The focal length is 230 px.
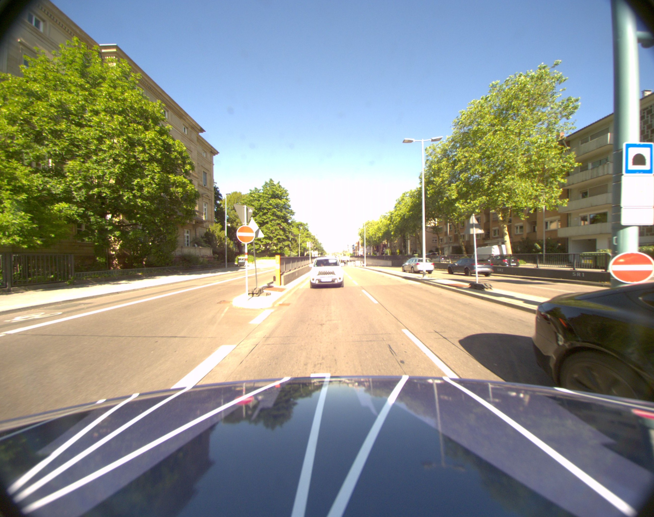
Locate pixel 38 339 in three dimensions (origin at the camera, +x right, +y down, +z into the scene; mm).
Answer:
(-6071, 1645, 4816)

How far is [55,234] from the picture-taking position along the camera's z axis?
32.0 ft

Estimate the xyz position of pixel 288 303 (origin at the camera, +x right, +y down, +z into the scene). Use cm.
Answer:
(-157, 164, 900)

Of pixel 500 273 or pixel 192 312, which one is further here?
pixel 500 273

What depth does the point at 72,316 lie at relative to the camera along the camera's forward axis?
6637 millimetres

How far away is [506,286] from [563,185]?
24.4 meters

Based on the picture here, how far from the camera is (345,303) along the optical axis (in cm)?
817

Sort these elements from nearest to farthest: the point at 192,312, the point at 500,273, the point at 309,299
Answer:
the point at 192,312 → the point at 309,299 → the point at 500,273

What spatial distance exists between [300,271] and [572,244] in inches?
1226

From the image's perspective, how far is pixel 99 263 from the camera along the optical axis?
13309 mm

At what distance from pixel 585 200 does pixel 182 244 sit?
4153 cm

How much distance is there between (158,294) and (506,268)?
77.6 feet

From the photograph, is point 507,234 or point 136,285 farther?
point 507,234

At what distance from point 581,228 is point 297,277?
97.3ft

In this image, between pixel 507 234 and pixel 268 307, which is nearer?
pixel 268 307

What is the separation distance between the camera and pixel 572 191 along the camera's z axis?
2598cm

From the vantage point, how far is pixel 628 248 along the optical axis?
1852 centimetres

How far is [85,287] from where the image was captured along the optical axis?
440 inches

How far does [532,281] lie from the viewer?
14124 mm

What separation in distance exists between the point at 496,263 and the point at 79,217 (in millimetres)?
24912

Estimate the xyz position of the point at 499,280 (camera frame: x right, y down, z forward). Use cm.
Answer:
(1051, 121, 1407)

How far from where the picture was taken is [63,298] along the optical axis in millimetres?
8746

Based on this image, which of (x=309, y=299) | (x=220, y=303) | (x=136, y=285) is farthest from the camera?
(x=136, y=285)
